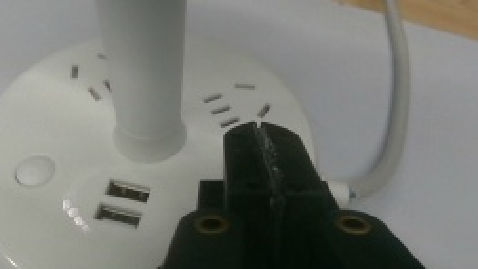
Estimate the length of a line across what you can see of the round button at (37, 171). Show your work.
Real size ~ 1.2 cm
Edges: (16, 171), (54, 171)
Size in pixels = 54 - 16 = 38 px
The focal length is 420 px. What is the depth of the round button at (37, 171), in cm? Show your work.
Depth = focal length * real size / size in pixels = 420 * 1.2 / 38 = 13.3 cm
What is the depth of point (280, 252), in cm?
7.8
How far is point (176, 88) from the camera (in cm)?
12.1
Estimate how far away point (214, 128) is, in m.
0.148
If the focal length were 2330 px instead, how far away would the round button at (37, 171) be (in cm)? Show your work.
Depth = focal length * real size / size in pixels = 2330 * 1.2 / 38 = 73.6 cm
